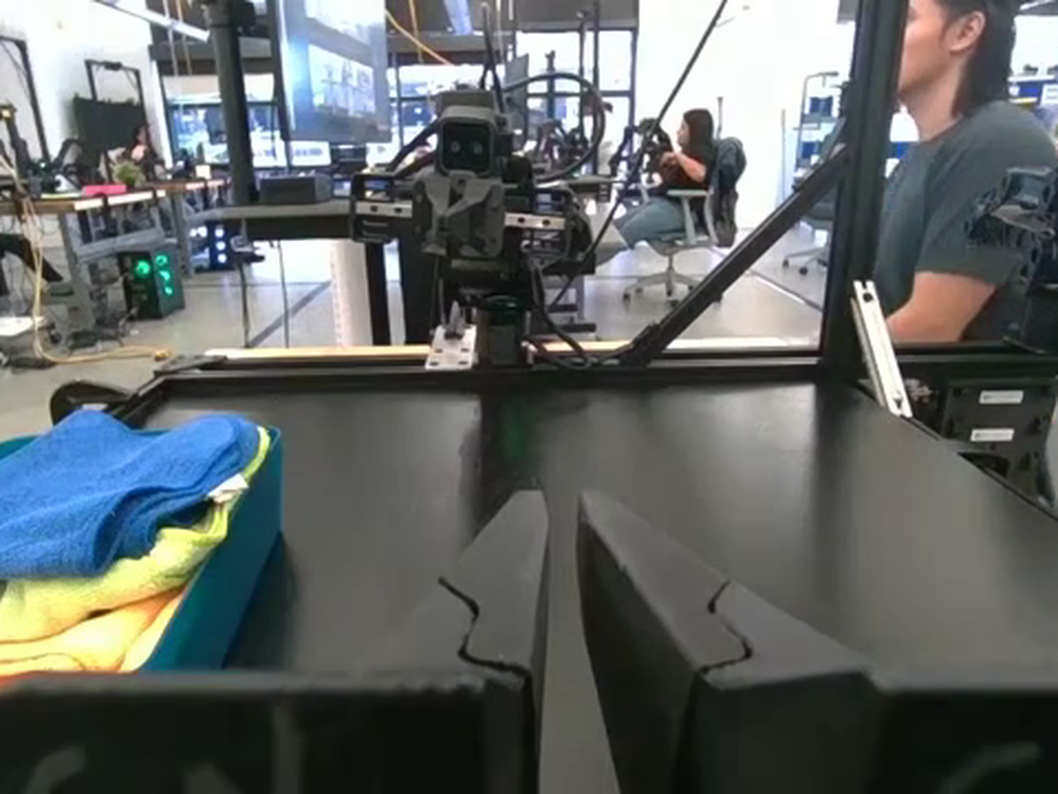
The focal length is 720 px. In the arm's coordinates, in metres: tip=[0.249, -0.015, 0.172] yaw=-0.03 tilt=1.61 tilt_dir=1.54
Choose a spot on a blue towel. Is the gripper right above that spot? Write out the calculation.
Blue towel: pixel (62, 510)
Going straight down, the gripper lands: below the picture
Gap right in the picture: about -0.211 m
Gap up in the picture: about 0.193 m
Picture right, in the arm's axes = (cos(yaw), sin(yaw)) = (cos(-0.03), sin(-0.03)) = (1.000, -0.030)
Picture up, in the arm's axes = (-sin(yaw), cos(yaw)) = (0.030, 1.000)
Move = gap right * picture right + gap up * picture up = -0.211 * (1.000, -0.030) + 0.193 * (0.030, 1.000) = (-0.205, 0.199) m
Goal = tip + move = (0.249, -0.015) + (-0.205, 0.199) = (0.044, 0.184) m
Distance to move = sqrt((-0.205)^2 + 0.199^2) = 0.286 m
Lined up (within 0.02 m)? 0.286 >= 0.02, so no
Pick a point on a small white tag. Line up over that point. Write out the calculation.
Small white tag: pixel (234, 486)
Going straight down, the gripper lands: below the picture
Gap right in the picture: about -0.152 m
Gap up in the picture: about 0.247 m
Picture right, in the arm's axes = (cos(yaw), sin(yaw)) = (cos(-0.03), sin(-0.03)) = (1.000, -0.030)
Picture up, in the arm's axes = (-sin(yaw), cos(yaw)) = (0.030, 1.000)
Move = gap right * picture right + gap up * picture up = -0.152 * (1.000, -0.030) + 0.247 * (0.030, 1.000) = (-0.145, 0.252) m
Goal = tip + move = (0.249, -0.015) + (-0.145, 0.252) = (0.104, 0.237) m
Distance to move = sqrt((-0.145)^2 + 0.252^2) = 0.291 m
Already lined up (within 0.02 m)? 0.291 >= 0.02, so no
